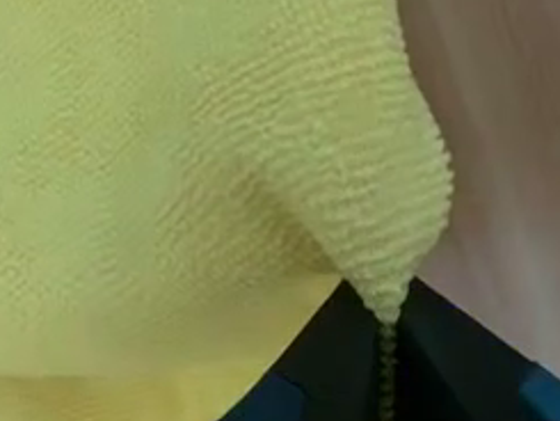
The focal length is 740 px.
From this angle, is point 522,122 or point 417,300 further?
point 522,122

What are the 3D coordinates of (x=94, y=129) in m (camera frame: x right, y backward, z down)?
(-0.036, -0.147, -0.016)

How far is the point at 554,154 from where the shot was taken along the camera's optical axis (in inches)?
5.92

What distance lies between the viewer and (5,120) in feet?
0.52

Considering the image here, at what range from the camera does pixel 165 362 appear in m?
0.15

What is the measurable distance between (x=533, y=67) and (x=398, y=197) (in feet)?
0.20

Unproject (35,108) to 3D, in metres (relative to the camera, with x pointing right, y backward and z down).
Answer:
(-0.051, -0.155, -0.021)

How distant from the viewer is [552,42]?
0.14m

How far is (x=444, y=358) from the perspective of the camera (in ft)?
0.25

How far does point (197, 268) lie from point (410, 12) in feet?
0.23

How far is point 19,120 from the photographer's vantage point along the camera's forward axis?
0.515 feet

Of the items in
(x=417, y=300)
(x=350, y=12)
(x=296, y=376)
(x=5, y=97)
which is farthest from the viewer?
(x=5, y=97)

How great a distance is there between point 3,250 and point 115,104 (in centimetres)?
4.0

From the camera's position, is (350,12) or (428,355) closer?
(428,355)

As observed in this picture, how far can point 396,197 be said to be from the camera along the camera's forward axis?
10.5 centimetres

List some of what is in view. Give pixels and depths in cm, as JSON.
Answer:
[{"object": "yellow towel", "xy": [396, 268], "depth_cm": 9.8}]

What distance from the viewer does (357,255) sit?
0.331ft

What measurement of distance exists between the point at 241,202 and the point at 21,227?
0.183 ft
